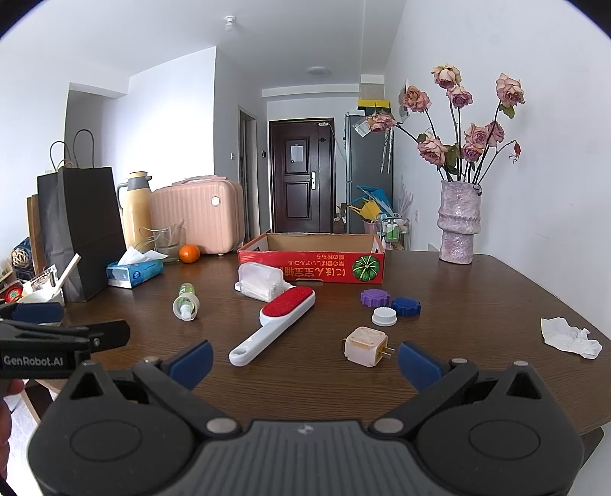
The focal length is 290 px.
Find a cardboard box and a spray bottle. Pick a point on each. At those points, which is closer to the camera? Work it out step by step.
Cardboard box: pixel (323, 257), depth ≈ 60.6 cm
Spray bottle: pixel (185, 307), depth ≈ 45.6 cm
Depths: 45.6 < 60.6
Answer: spray bottle
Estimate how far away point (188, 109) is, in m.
2.651
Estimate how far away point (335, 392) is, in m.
0.298
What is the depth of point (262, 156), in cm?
454.1
